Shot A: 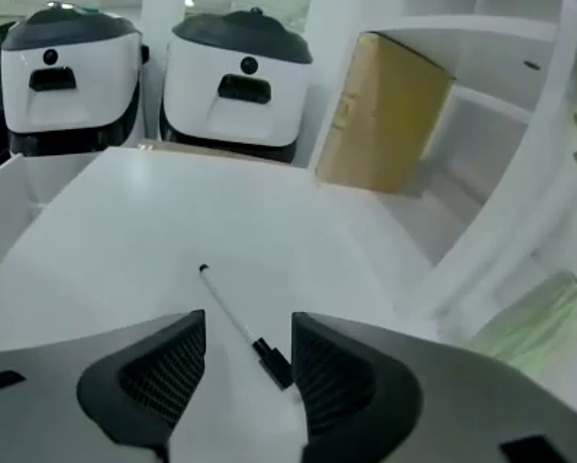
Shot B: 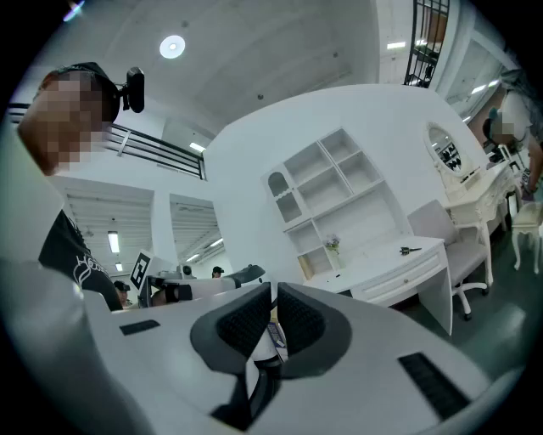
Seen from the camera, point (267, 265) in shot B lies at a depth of 63 inches.
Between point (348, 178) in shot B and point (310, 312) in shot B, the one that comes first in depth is point (310, 312) in shot B.
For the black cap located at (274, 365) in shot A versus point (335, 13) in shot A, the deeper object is point (335, 13) in shot A.
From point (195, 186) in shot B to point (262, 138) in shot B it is 56 inches.
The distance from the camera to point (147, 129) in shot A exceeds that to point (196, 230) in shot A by 29 inches.
